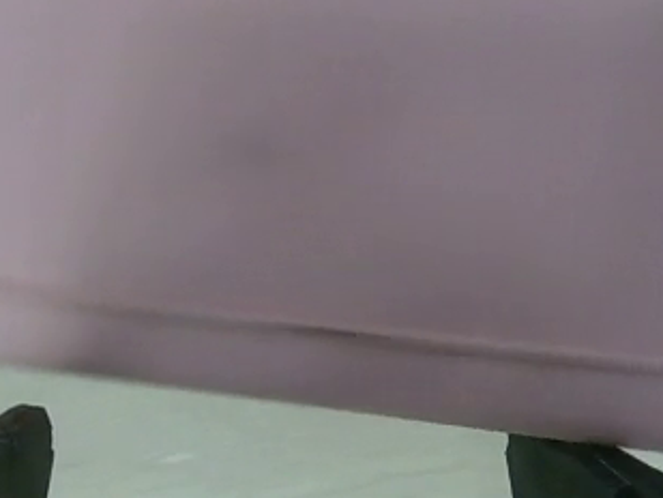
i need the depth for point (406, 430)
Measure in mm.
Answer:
About 206 millimeters
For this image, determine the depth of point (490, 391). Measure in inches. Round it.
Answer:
About 5 inches
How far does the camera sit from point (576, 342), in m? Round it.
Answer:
About 0.14 meters
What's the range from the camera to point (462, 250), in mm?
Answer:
About 141 millimeters
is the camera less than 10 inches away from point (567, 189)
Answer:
Yep
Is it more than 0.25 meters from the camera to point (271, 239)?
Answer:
Nope
